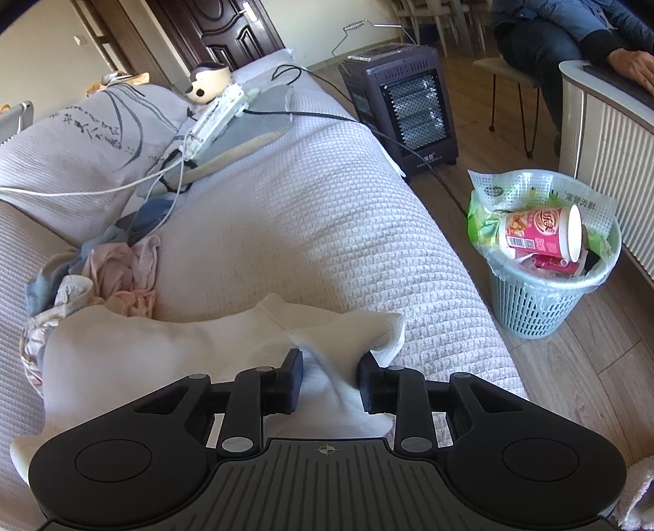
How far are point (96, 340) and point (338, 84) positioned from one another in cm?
239.2

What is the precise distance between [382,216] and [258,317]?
167mm

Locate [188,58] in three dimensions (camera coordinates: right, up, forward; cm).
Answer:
(-149.0, 238.4, 232.9)

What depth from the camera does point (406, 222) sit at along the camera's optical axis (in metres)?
0.30

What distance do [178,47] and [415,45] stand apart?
2.93 meters

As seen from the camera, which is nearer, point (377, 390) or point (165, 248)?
point (377, 390)

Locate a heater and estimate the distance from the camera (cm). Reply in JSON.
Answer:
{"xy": [404, 106], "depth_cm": 74.2}

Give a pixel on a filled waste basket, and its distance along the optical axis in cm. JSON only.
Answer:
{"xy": [543, 261], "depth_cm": 36.6}

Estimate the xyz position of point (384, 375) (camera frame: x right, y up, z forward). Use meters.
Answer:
(0.018, -0.030, 0.095)

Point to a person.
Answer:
(572,24)

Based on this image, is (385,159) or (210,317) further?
(385,159)

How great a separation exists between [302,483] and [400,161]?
3.069ft

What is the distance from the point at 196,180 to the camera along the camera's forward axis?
58.2cm

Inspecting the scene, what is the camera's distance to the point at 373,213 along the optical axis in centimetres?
31.0

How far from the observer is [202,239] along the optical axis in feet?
1.29

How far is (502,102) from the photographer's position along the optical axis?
1074 mm

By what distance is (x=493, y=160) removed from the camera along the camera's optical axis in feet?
2.85

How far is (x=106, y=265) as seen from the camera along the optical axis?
0.38m

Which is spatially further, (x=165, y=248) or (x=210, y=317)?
(x=165, y=248)

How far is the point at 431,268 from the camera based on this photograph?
266mm
